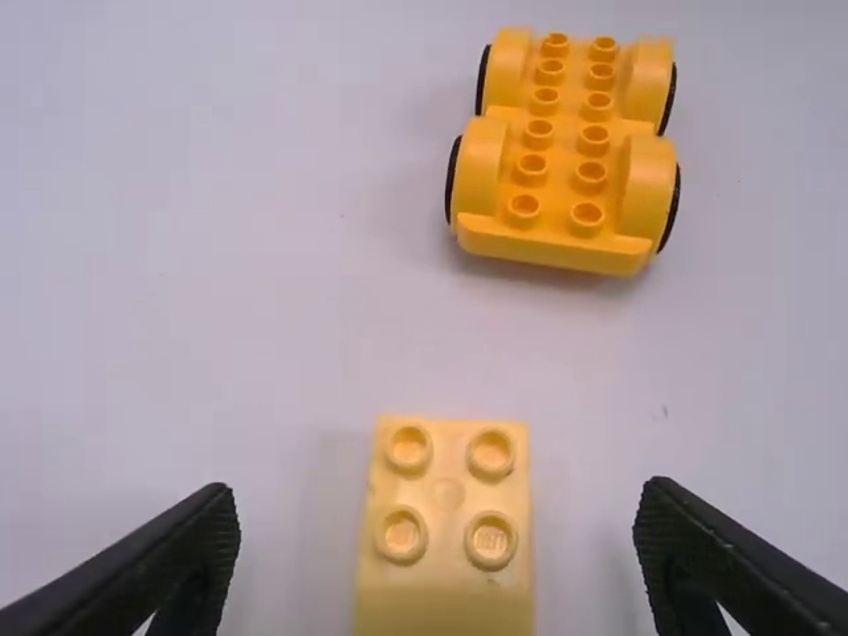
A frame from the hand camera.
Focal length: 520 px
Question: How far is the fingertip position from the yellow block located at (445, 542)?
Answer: I'd put it at 6 millimeters.

